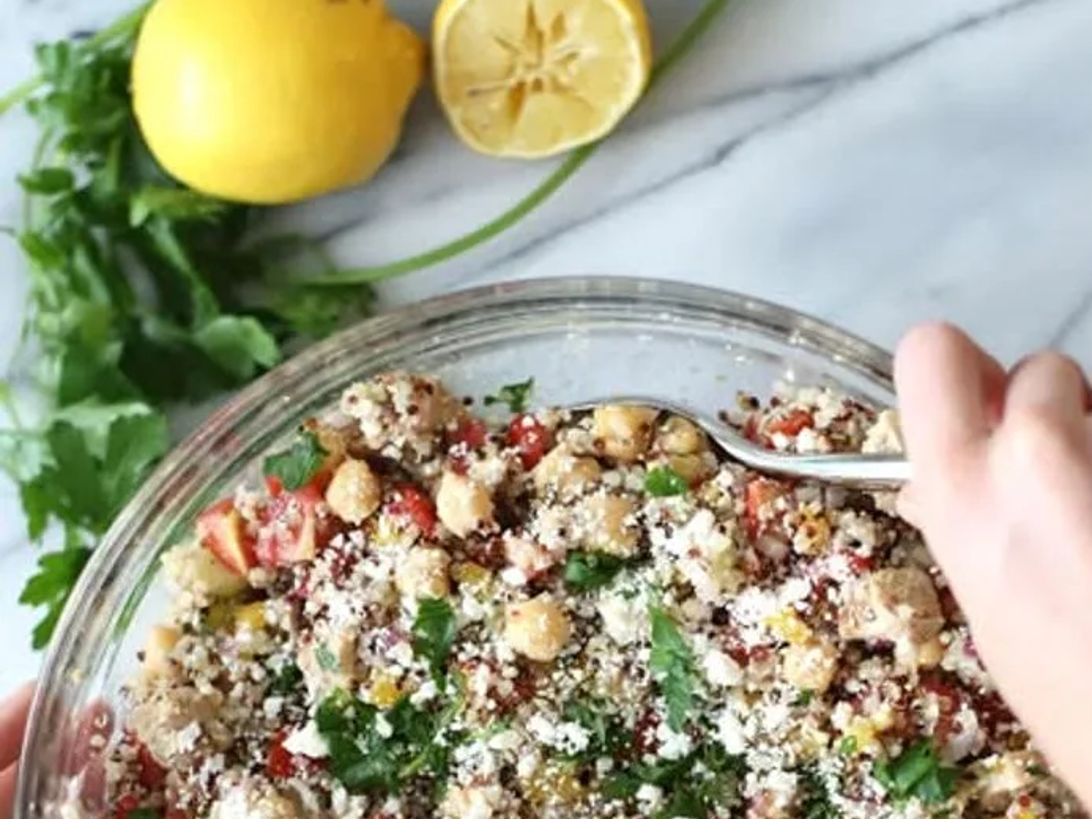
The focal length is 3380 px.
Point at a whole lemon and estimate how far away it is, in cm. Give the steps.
Position in the image: (274, 79)
Edge pixels: (133, 85), (421, 70)
Apparent size = sqrt((421 - 133)^2 + (85 - 70)^2) = 288 px
True size: about 7.2 cm
Distance = focal length * true size / apparent size = 3380 * 7.2 / 288 = 84.5 cm
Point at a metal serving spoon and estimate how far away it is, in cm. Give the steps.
Position in the image: (761, 454)
Edge pixels: (574, 399), (905, 481)
Apparent size = sqrt((905 - 574)^2 + (481 - 399)^2) = 341 px
True size: about 7.7 cm
Distance = focal length * true size / apparent size = 3380 * 7.7 / 341 = 76.3 cm
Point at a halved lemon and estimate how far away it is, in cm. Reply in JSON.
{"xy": [538, 46], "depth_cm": 86.4}
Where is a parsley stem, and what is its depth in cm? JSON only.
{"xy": [588, 148], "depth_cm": 87.4}
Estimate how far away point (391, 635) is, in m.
0.775
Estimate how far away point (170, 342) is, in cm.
87.0
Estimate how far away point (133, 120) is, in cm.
87.7
